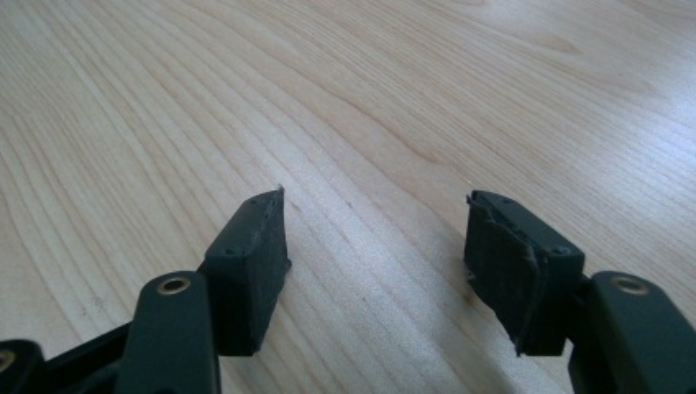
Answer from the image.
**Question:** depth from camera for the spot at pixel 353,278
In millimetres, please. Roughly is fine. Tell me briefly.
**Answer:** 106 mm.

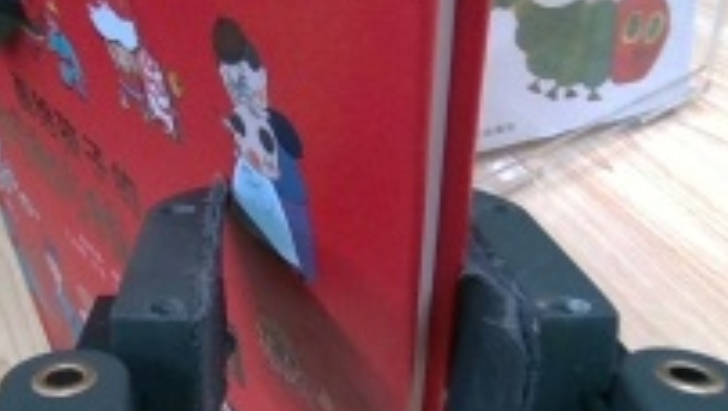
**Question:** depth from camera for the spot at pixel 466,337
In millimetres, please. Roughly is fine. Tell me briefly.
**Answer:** 85 mm.

